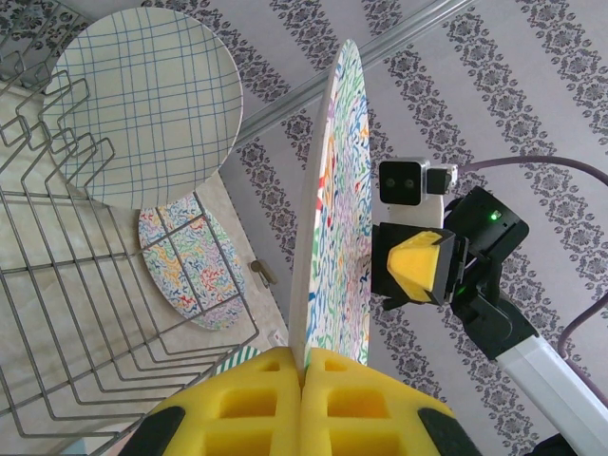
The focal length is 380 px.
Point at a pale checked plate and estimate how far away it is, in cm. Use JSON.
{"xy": [142, 104], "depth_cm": 46.1}
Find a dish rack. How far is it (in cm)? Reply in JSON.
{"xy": [56, 285], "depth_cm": 39.0}
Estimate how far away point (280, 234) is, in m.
0.903
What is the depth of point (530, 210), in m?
0.731
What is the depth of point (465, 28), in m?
0.760
